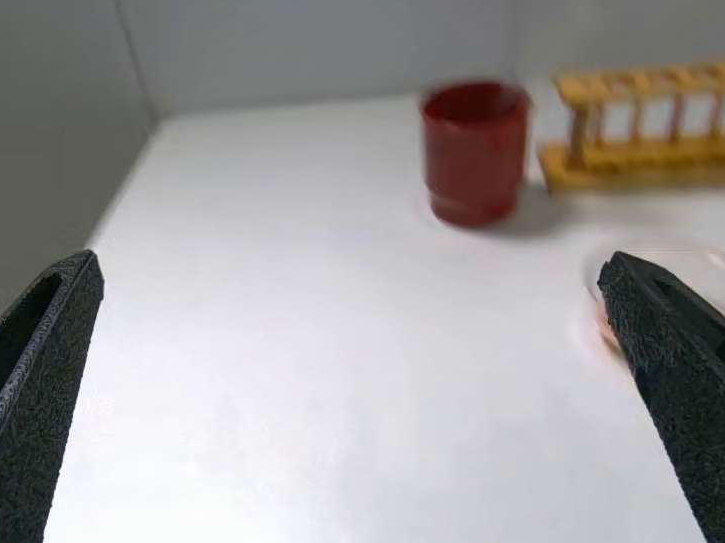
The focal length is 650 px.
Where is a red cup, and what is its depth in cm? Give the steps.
Position in the image: (479, 187)
Edge pixels: (476, 82), (476, 226)
Span in pixels = 226 - 82 = 144 px
True span ~ 11.4 cm
Distance = focal length * true span / span in pixels = 650 * 11.4 / 144 = 51.5 cm
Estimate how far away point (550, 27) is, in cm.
64.1
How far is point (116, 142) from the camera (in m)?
0.823
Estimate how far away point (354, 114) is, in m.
0.668
